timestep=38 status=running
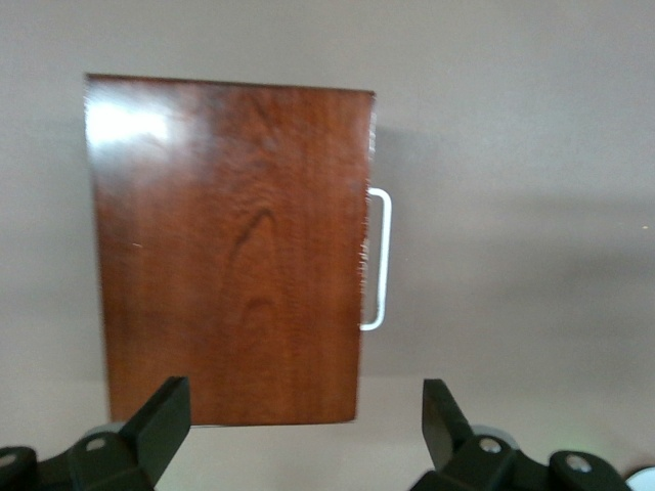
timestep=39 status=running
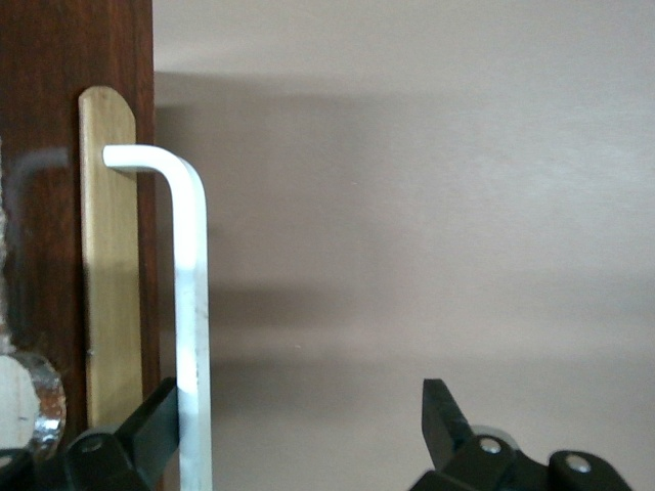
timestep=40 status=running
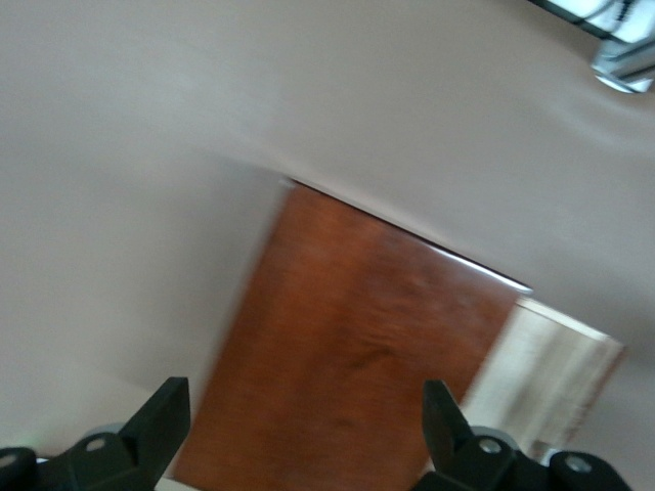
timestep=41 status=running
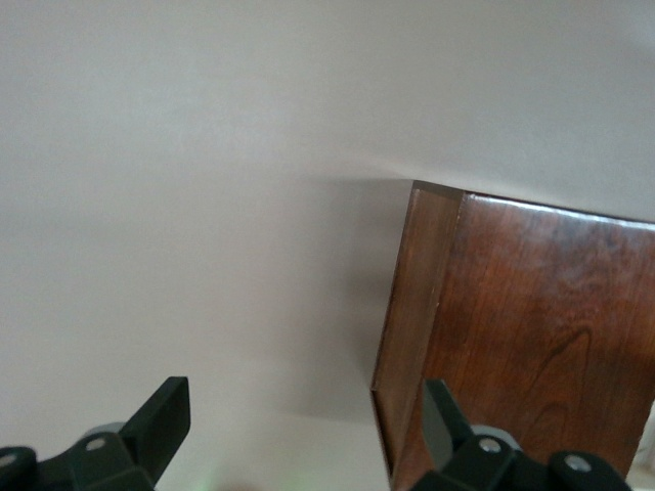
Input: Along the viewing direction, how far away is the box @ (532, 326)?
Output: 40.4 centimeters
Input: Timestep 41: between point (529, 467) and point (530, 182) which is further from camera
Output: Point (530, 182)
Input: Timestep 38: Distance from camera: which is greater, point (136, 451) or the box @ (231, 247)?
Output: The box @ (231, 247)
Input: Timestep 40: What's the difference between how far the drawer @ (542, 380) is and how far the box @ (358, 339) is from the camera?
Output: 23.5 centimeters
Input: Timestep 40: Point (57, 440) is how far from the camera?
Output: 64.6 centimeters
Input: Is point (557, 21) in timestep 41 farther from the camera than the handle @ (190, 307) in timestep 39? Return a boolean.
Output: True
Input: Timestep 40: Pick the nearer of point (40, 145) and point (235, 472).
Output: Point (235, 472)
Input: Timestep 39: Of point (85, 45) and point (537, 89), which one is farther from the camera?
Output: Point (537, 89)
